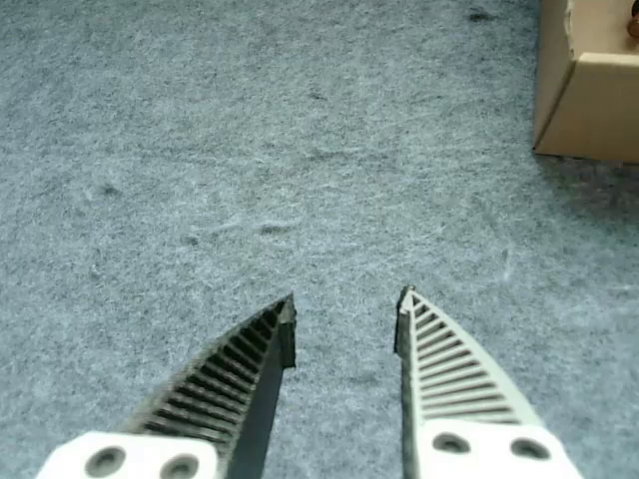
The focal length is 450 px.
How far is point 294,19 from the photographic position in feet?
0.811

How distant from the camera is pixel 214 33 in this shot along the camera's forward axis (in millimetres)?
253

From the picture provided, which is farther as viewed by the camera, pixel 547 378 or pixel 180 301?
pixel 180 301

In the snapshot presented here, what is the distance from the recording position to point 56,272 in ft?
0.669

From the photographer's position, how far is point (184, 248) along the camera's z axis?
0.198 m

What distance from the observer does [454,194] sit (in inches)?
7.39

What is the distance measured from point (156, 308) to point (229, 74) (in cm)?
12.8

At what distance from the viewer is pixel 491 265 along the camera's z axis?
172mm

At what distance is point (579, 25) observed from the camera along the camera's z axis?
210mm

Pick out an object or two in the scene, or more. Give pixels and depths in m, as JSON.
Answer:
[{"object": "box", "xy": [589, 90], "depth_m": 0.152}]

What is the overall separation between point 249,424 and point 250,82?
0.186 metres

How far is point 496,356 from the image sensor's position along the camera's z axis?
159 mm

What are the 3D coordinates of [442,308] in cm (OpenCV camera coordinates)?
(4.6, 2.6, 16.8)

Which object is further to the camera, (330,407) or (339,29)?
(339,29)

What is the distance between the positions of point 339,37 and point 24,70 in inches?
7.42

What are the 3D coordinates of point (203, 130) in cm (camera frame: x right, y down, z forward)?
(-5.8, -5.4, 22.5)

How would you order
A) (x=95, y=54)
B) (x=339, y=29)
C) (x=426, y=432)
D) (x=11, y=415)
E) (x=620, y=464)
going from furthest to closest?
(x=95, y=54), (x=339, y=29), (x=11, y=415), (x=620, y=464), (x=426, y=432)

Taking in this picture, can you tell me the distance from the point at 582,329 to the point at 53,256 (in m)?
0.221
